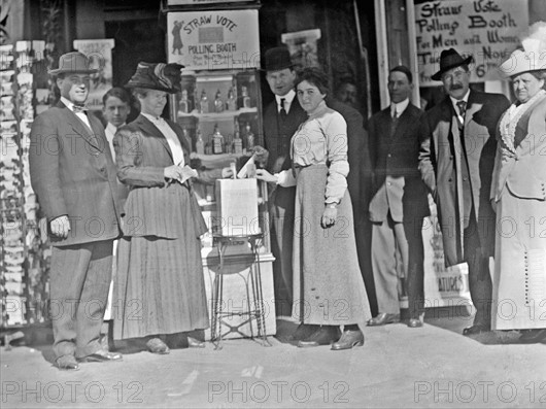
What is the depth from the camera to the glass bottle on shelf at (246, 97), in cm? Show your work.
Opposite edges: (245, 85), (246, 108)
Real size across the view ≈ 14.9 cm
Size in pixels = √((246 - 245)² + (108 - 85)²) = 23 px
Focal length ≈ 710 px
Distance from the camera = focal length × real size / size in pixels = 710 × 14.9 / 23 = 460.0 cm
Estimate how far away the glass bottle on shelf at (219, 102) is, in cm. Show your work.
Opposite edges: (218, 89), (219, 112)
Real size across the view ≈ 15.5 cm
Size in pixels = √((219 - 218)² + (112 - 89)²) = 23 px
Distance from the camera = focal length × real size / size in pixels = 710 × 15.5 / 23 = 478.5 cm
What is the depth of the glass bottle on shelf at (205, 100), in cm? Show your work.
Opposite edges: (203, 89), (205, 113)
Real size across the view ≈ 15.8 cm
Size in pixels = √((205 - 203)² + (113 - 89)²) = 24 px
Distance from the camera = focal length × real size / size in pixels = 710 × 15.8 / 24 = 467.4 cm
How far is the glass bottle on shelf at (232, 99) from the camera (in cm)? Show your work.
Opposite edges: (232, 85), (231, 110)
Real size across the view ≈ 16.7 cm
Size in pixels = √((232 - 231)² + (110 - 85)²) = 25 px
Distance from the camera = focal length × real size / size in pixels = 710 × 16.7 / 25 = 474.3 cm
